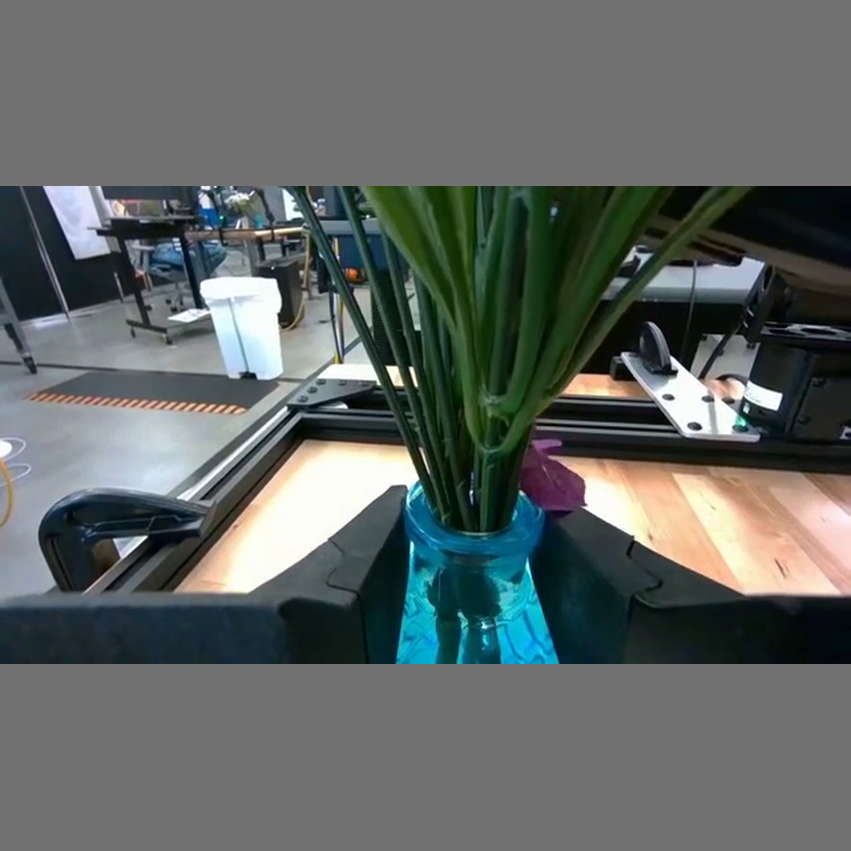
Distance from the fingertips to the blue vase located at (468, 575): 2.5 centimeters.
